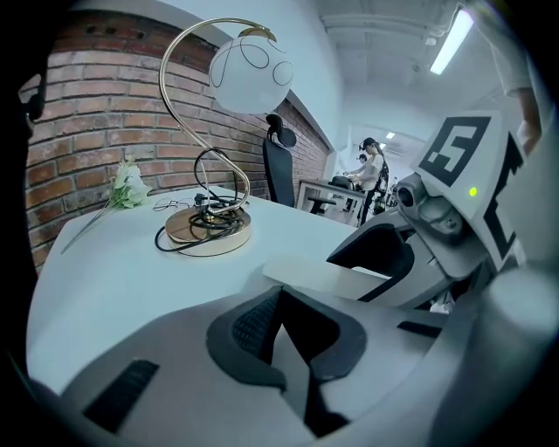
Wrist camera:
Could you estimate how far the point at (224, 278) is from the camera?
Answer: approx. 134 mm
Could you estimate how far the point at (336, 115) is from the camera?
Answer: approx. 1834 mm
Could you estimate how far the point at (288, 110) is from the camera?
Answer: approx. 919 mm
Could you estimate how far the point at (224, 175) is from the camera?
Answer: approx. 652 mm
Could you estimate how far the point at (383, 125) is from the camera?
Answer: approx. 1913 mm
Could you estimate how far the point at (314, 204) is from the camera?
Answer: approx. 1153 mm
